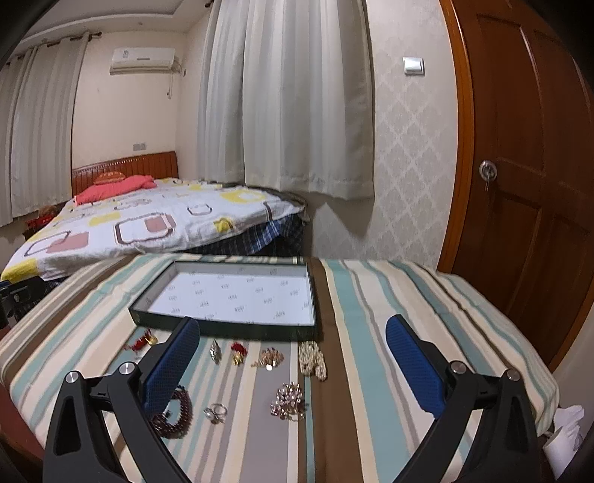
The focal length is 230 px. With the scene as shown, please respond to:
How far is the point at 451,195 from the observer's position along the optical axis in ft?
2.339

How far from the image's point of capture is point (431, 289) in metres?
0.493

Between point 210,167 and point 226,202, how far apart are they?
0.693 meters

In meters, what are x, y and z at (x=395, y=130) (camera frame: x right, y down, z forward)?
(0.399, -0.455, 0.799)

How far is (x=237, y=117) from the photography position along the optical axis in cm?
134.1

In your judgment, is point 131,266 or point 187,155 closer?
point 131,266

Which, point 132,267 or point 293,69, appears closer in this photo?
point 132,267

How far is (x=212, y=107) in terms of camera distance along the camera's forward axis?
1.454 meters

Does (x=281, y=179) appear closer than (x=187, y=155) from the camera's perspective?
Yes

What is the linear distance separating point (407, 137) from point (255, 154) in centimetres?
87.0

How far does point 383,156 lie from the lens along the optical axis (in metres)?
0.868

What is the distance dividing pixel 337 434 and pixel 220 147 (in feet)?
5.279

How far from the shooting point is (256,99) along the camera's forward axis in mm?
1146

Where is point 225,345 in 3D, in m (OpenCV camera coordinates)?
(-0.109, 0.160, 0.318)

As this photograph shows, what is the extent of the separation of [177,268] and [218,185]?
48.13 inches

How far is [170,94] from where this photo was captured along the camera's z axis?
85.62 inches

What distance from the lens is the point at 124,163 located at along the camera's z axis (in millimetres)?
2011
